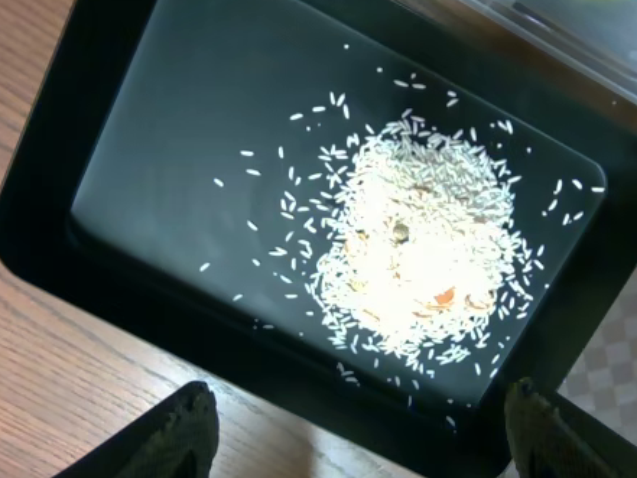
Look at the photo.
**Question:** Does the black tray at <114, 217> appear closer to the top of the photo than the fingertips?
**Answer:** Yes.

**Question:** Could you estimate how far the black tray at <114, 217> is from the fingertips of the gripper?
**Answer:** Approximately 20.7 centimetres.

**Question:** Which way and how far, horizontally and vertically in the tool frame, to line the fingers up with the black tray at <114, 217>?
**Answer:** Left: 13.0 centimetres, down: 2.8 centimetres.

